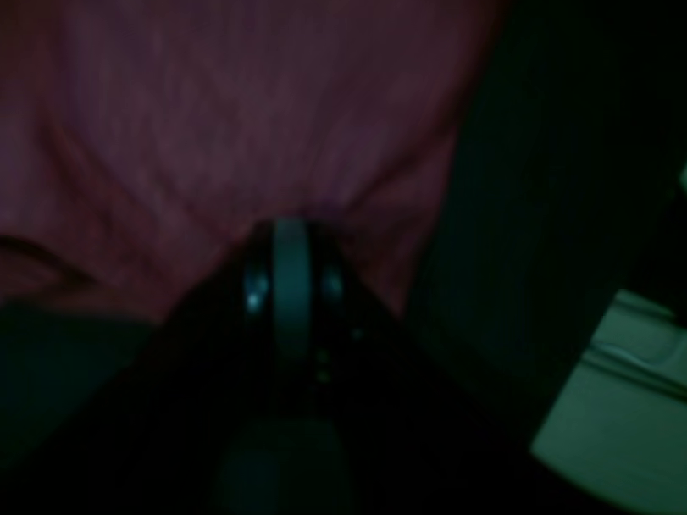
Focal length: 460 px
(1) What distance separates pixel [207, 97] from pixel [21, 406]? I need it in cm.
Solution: Straight line: 12 centimeters.
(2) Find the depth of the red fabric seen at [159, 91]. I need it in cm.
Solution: Maybe 13 centimeters.
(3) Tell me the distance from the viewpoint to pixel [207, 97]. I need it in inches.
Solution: Maybe 5 inches.
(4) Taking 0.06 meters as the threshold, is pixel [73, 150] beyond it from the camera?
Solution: Yes.
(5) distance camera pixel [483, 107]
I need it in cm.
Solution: About 15 centimeters.
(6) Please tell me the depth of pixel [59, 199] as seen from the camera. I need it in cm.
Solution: Approximately 13 centimeters.
